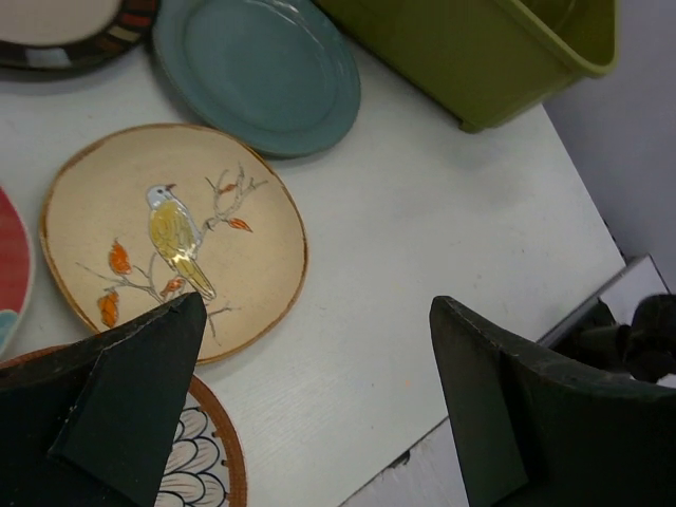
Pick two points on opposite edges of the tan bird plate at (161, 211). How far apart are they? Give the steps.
Real span: about 20.0 cm
Edges: (47, 197), (304, 276)
Span in the image = sqrt((304 - 47)^2 + (276 - 197)^2) = 269 px
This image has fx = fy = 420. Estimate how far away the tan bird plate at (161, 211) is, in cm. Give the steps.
Depth = focal length * real span / span in the image = 420 * 20.0 / 269 = 31.2 cm
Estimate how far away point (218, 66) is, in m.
0.401
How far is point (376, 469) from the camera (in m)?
0.369
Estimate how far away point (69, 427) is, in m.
0.075
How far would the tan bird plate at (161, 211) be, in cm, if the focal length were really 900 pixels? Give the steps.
Depth = focal length * real span / span in the image = 900 * 20.0 / 269 = 66.9 cm
